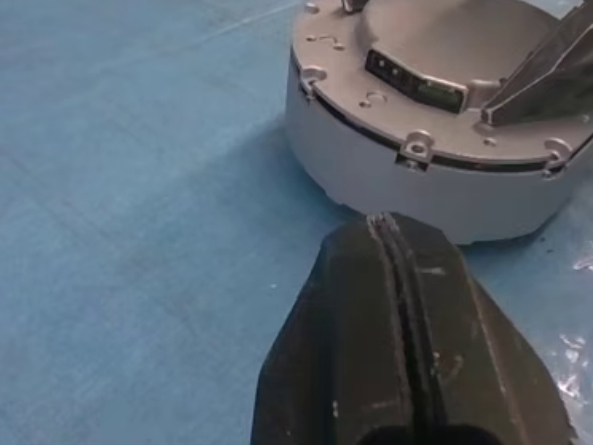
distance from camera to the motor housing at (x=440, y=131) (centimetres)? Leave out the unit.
14.9
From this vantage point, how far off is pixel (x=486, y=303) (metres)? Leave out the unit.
0.075
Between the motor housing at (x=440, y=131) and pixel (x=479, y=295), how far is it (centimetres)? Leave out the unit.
8.0
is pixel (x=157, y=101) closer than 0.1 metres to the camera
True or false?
false
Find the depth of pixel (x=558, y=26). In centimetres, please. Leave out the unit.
14.6
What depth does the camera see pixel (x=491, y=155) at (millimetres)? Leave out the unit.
144
